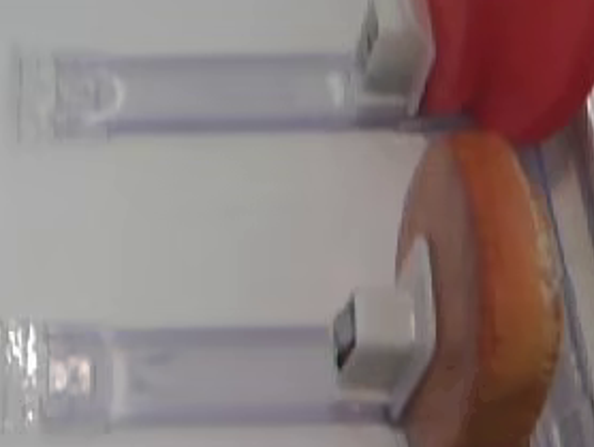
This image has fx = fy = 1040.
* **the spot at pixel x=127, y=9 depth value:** 40.7 centimetres
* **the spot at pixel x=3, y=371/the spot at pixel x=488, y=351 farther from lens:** the spot at pixel x=3, y=371
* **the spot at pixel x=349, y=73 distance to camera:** 40.0 centimetres
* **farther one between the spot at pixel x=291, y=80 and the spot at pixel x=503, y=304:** the spot at pixel x=291, y=80
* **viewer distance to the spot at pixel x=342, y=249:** 36.3 centimetres
